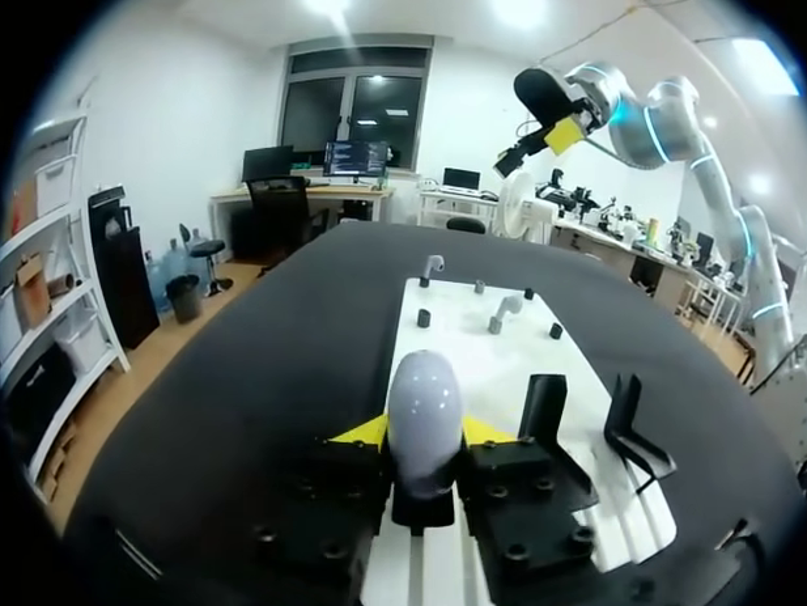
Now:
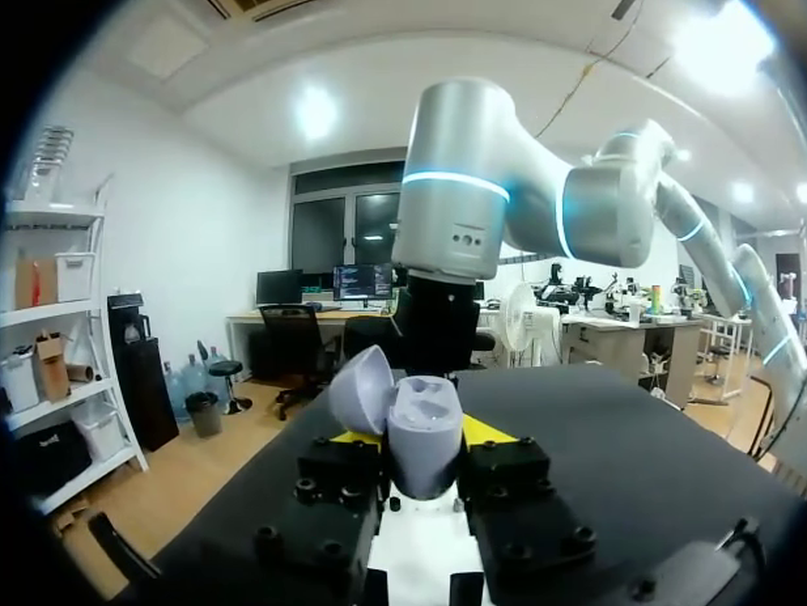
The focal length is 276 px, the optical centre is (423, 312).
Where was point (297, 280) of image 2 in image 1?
[286, 157]
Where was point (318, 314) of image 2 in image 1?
[307, 189]
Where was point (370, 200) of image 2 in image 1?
[372, 82]
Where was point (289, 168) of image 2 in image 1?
[287, 48]
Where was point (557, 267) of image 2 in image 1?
[559, 173]
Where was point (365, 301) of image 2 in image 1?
[356, 177]
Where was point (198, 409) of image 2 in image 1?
[179, 293]
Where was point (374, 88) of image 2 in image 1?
out of view
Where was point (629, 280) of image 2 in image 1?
[627, 208]
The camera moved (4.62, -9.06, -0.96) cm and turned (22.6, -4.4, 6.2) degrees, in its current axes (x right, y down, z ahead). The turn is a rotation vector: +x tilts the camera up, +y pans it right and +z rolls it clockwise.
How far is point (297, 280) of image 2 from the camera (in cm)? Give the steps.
In image 1: (286, 157)
Lens distortion: too large to triangulate
Depth by eye ≈ 253.2 cm
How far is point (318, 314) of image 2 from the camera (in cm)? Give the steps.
In image 1: (307, 189)
Lens distortion: too large to triangulate
Depth by eye ≈ 223.1 cm
